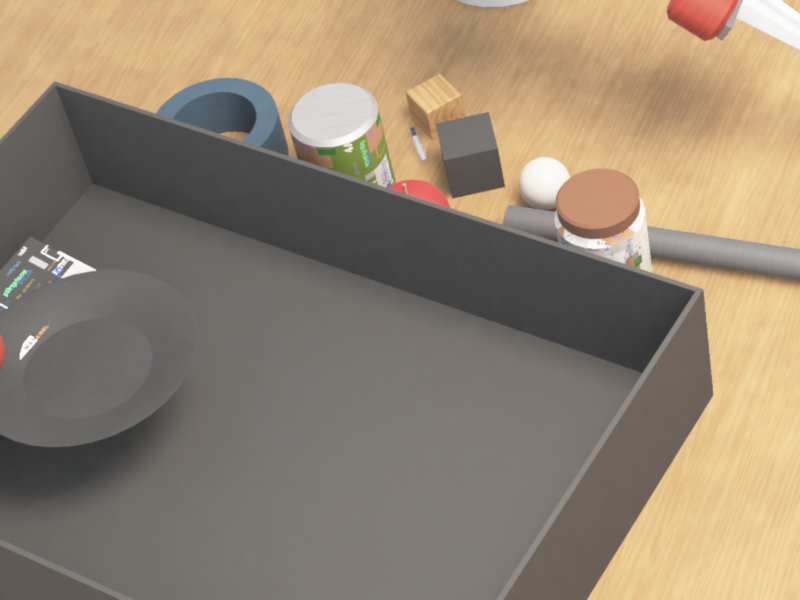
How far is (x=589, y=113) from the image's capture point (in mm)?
1874

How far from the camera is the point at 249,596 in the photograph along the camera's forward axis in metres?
1.59

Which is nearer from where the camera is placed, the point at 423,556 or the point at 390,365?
the point at 423,556

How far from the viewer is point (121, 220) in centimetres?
187.8

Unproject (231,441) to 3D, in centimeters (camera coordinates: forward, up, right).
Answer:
(169.3, -10.9, -13.0)

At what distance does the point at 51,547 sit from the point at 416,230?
1.208 ft

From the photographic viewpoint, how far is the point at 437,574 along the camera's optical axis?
1578 millimetres

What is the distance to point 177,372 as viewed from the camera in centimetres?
164.9

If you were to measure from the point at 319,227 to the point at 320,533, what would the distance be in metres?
0.27

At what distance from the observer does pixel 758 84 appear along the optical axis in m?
1.86

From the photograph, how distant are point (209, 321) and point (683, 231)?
15.30 inches

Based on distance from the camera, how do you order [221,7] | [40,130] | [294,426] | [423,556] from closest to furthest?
1. [423,556]
2. [294,426]
3. [40,130]
4. [221,7]

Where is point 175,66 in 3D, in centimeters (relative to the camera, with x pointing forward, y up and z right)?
(200.6, 21.4, -20.5)

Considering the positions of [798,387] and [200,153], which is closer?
[798,387]

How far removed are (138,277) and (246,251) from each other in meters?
0.13

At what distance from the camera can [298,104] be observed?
1778mm

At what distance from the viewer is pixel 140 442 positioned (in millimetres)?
1708
